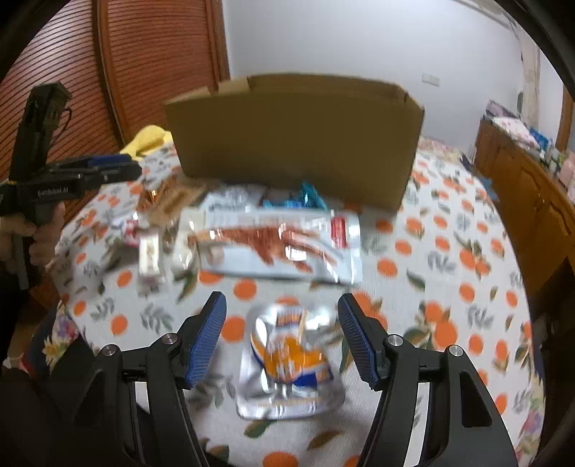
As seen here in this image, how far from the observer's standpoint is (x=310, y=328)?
14.1cm

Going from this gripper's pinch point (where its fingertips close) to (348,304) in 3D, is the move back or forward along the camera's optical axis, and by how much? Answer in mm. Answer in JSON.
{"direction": "back", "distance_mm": 26}

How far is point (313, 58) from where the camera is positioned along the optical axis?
1.490 meters

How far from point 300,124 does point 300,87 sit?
0.242 meters

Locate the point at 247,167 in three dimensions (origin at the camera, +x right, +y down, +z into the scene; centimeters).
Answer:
(-4.2, -8.7, 25.8)

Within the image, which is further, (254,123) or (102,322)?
(254,123)

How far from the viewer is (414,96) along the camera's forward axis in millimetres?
1410

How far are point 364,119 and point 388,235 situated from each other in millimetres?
115

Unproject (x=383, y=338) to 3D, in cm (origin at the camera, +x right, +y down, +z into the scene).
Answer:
(4.1, 4.1, 7.7)

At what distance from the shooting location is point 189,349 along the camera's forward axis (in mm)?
72

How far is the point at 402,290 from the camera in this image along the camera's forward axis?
161mm

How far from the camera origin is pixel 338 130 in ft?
0.606

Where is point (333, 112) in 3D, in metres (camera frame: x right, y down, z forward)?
(0.046, -0.113, 0.173)

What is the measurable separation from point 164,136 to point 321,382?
801 mm

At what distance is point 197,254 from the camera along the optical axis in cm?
18.6

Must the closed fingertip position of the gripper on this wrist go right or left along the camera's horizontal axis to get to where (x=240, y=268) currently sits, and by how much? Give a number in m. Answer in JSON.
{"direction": "left", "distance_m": 0.036}

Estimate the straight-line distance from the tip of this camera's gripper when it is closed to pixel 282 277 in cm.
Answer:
5.0

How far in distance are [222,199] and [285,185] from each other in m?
0.077

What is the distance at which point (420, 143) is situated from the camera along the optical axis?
105.6 cm

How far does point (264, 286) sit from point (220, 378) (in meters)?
0.080

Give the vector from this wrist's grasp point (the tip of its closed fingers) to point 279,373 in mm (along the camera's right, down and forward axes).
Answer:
(-3, 45, -13)

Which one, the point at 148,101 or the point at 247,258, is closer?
the point at 247,258

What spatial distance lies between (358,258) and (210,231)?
132 millimetres

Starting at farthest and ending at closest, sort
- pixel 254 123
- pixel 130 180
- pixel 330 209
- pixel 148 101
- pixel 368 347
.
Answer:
1. pixel 148 101
2. pixel 330 209
3. pixel 254 123
4. pixel 130 180
5. pixel 368 347

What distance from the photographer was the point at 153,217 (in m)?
0.217

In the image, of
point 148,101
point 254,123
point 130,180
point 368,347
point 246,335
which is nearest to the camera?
point 368,347

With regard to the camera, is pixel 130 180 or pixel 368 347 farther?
pixel 130 180
